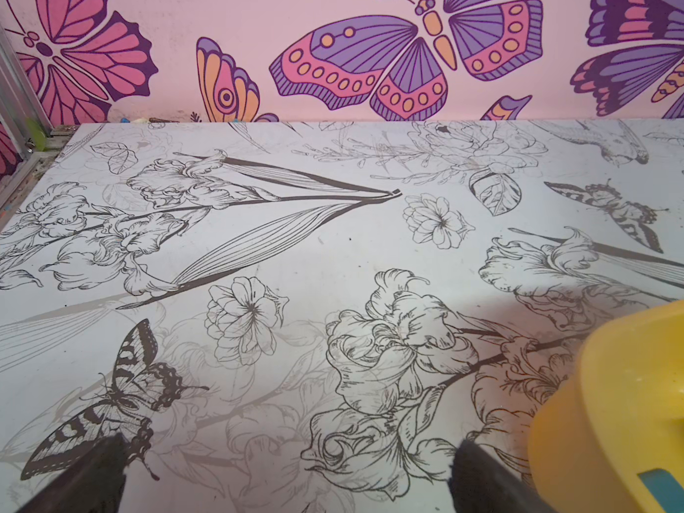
- Check the distance from my fingertips to the yellow tray at (668, 400).
- around 22.2 cm
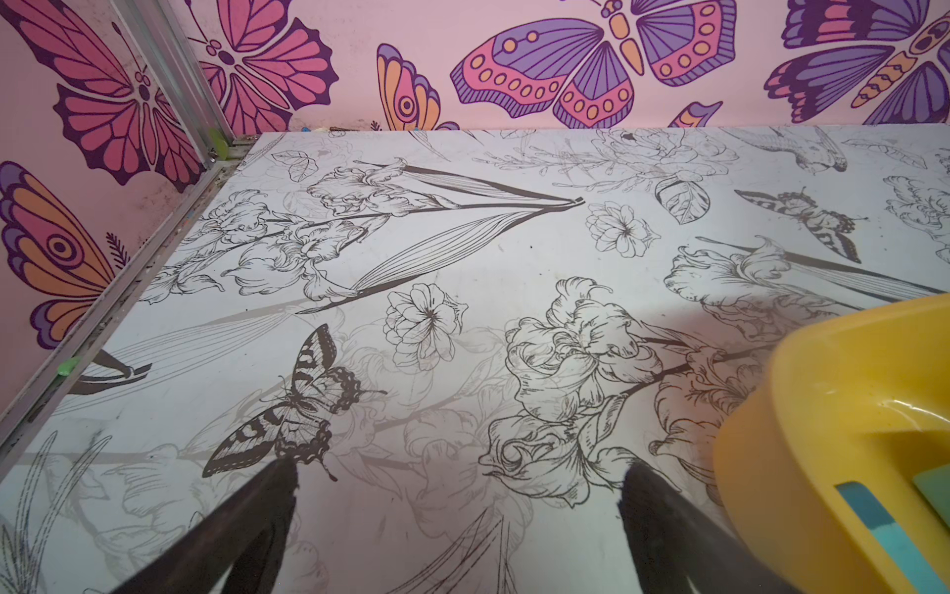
- Check the distance from my fingertips to the yellow tray at (846, 415).
- around 21.5 cm
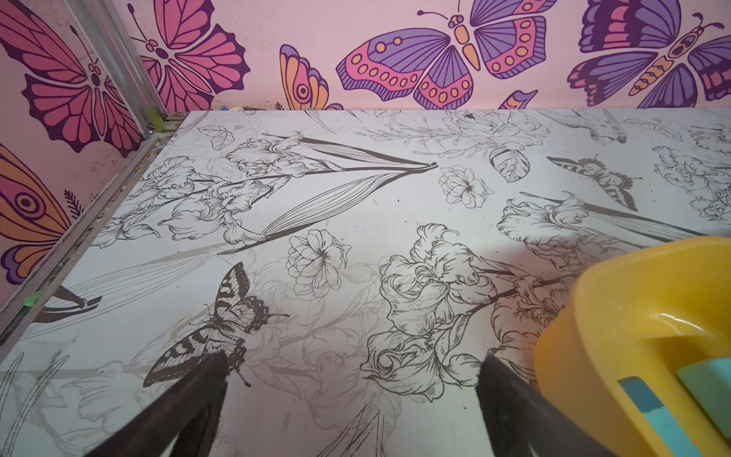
- Check the distance from my fingertips to the yellow tray at (645, 319).
- around 22.4 cm
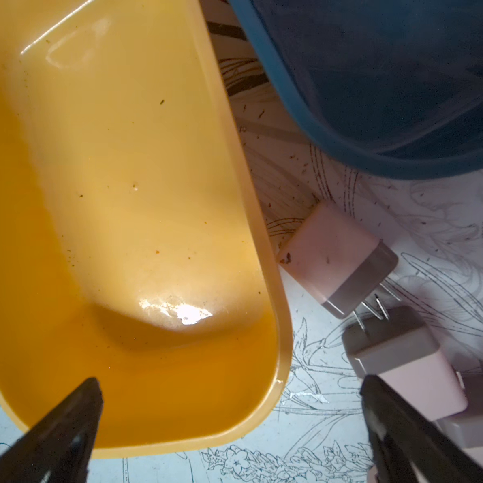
- Check the distance from my fingertips to the yellow tray at (60, 107).
- around 20.1 cm
